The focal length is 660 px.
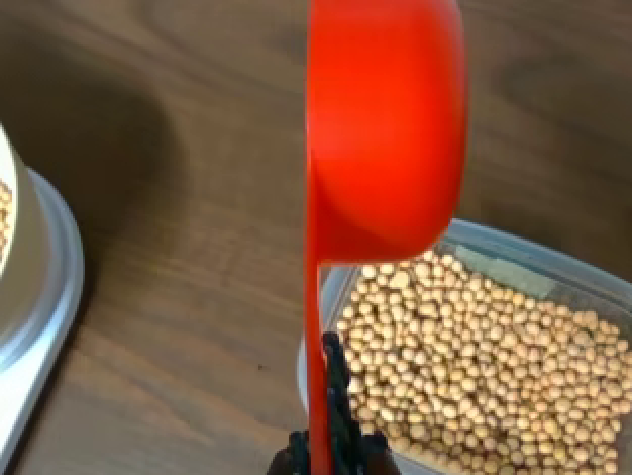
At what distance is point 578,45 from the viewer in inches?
16.01

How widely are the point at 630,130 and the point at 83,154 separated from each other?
1.081ft

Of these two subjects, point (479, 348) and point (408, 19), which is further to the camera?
point (479, 348)

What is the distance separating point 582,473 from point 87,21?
0.396m

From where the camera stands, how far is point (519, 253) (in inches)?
11.77

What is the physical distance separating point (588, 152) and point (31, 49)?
0.358 metres

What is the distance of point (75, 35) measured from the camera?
1.427 ft

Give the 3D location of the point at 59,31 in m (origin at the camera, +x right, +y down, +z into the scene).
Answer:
(-0.170, -0.136, 0.437)

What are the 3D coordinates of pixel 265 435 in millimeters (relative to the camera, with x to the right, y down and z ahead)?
(-27, 106, 346)

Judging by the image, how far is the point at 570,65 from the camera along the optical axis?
403 mm

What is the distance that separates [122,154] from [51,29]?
0.109 meters

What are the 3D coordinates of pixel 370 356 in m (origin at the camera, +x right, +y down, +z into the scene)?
(0.025, 0.055, 0.301)

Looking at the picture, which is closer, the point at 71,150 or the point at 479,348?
the point at 479,348

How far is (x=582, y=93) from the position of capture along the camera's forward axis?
39.6 centimetres

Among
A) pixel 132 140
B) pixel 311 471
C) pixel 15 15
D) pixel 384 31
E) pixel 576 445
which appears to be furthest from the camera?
pixel 15 15

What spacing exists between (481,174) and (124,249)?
0.701 ft

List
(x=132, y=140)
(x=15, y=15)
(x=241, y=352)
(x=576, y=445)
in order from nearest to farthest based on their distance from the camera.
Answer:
(x=576, y=445)
(x=241, y=352)
(x=132, y=140)
(x=15, y=15)

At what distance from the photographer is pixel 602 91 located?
396mm

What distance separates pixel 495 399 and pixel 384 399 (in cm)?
5.4

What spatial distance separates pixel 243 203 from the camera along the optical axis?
389 mm

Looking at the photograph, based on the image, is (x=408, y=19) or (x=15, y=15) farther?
(x=15, y=15)

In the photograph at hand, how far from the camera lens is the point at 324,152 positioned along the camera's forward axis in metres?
0.108

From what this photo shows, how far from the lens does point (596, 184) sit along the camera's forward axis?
0.378 m
